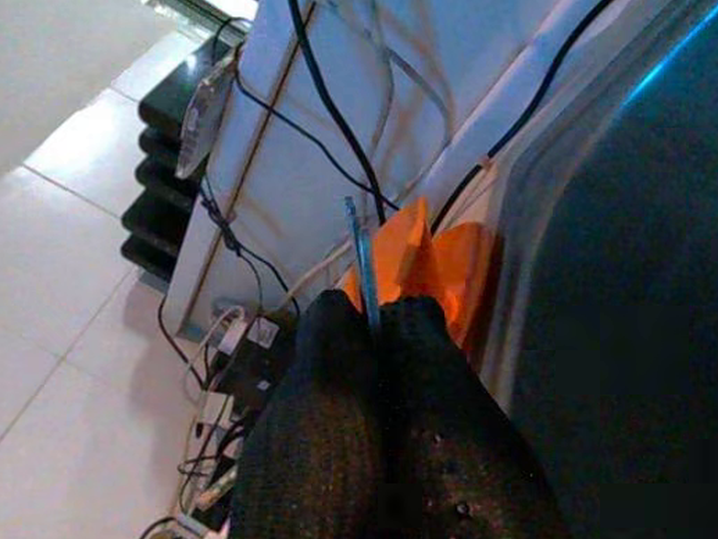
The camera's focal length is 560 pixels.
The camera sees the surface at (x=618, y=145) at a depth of 33.5 cm.
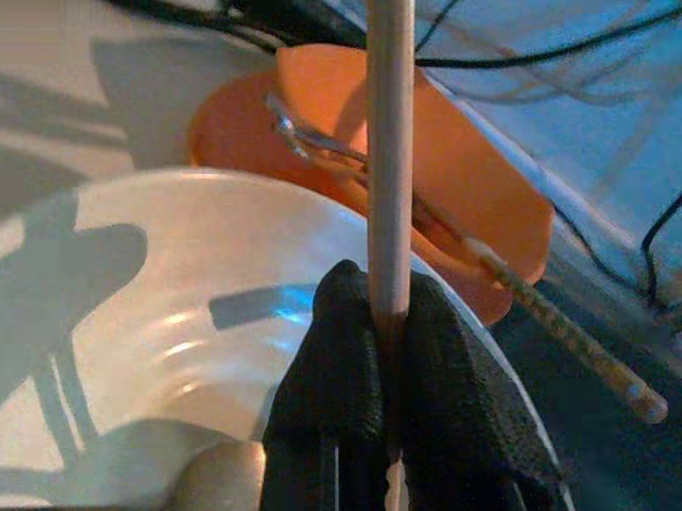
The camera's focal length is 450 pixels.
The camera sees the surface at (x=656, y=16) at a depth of 31.6 cm.
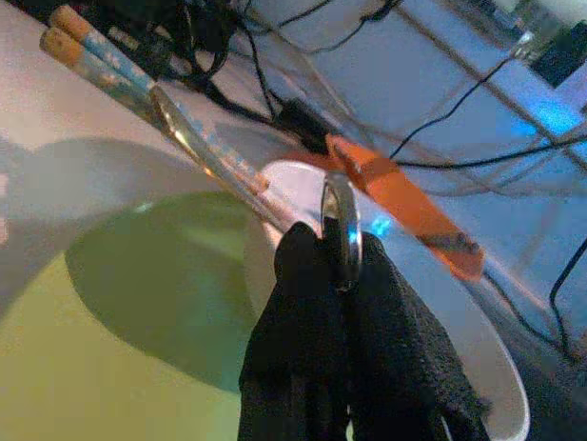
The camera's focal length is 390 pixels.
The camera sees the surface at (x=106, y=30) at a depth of 32.5 cm.
